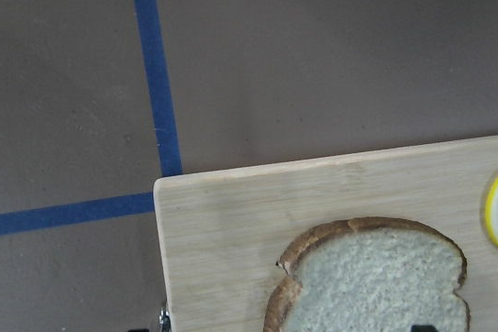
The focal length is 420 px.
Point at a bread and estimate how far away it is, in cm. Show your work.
Position in the image: (367, 278)
Opposite edges: (267, 309), (467, 309)
Apparent size = 467 − 267 = 200 px
Physical size ≈ 10.2 cm
Distance from the camera = focal length × physical size / apparent size = 420 × 10.2 / 200 = 21.4 cm
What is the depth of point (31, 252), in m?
0.20
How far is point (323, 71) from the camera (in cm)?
21.2
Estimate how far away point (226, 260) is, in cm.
20.4
